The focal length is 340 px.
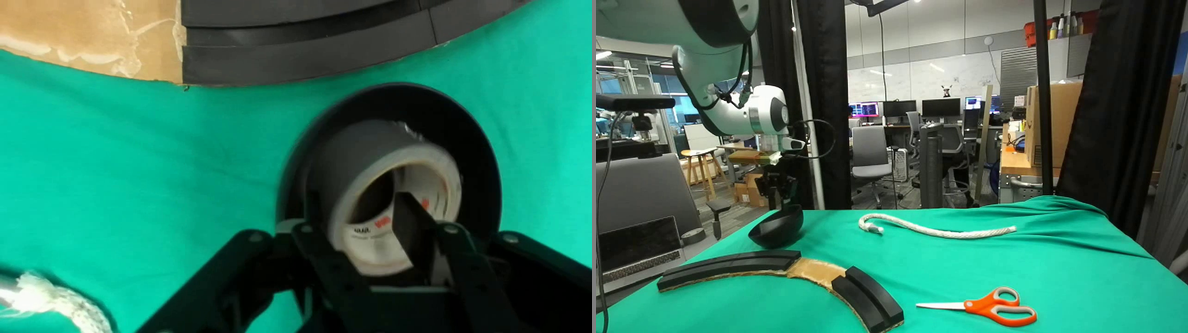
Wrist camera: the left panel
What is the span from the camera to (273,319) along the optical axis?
1.070 ft

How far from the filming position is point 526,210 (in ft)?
1.063

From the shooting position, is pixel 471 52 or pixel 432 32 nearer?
pixel 432 32

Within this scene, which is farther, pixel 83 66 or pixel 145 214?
pixel 145 214

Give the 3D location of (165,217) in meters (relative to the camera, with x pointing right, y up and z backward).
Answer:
(-0.111, -0.042, -0.289)

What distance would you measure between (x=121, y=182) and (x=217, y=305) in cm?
22.7

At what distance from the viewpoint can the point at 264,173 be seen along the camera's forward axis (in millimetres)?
289

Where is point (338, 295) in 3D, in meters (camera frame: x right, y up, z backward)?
(0.010, -0.032, -0.084)

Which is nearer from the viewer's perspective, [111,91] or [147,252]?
[111,91]

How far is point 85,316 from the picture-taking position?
29.0 cm

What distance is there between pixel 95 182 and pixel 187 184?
0.072 metres

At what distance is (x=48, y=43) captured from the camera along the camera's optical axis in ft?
0.798

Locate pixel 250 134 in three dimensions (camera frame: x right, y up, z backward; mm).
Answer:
(-39, 28, -279)

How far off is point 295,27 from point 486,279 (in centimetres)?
20.3

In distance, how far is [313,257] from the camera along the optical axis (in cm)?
10.1

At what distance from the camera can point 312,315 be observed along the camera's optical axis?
96 millimetres

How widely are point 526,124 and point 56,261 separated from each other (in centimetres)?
42.3

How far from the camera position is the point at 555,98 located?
29.7 centimetres

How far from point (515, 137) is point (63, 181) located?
15.14 inches

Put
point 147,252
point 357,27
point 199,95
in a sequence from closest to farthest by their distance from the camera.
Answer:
1. point 357,27
2. point 199,95
3. point 147,252

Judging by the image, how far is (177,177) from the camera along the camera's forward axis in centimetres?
28.1

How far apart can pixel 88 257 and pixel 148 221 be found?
61mm

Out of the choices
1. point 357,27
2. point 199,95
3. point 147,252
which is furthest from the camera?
point 147,252
